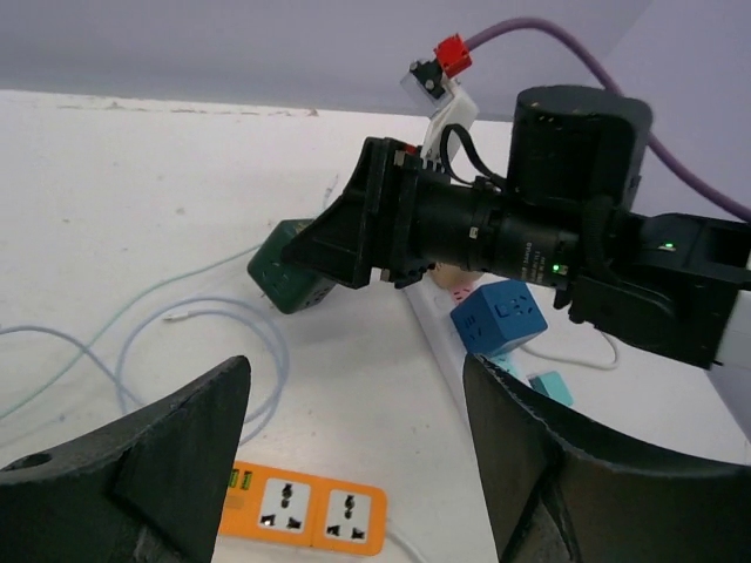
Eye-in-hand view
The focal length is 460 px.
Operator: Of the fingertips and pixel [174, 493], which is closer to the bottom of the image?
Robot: pixel [174, 493]
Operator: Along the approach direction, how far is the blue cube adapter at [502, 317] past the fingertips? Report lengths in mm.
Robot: about 178 millimeters
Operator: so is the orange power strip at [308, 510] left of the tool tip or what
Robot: yep
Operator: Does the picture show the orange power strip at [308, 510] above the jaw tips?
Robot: nope
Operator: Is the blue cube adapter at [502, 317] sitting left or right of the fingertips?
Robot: right
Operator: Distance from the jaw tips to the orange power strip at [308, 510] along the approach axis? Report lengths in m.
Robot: about 0.020 meters
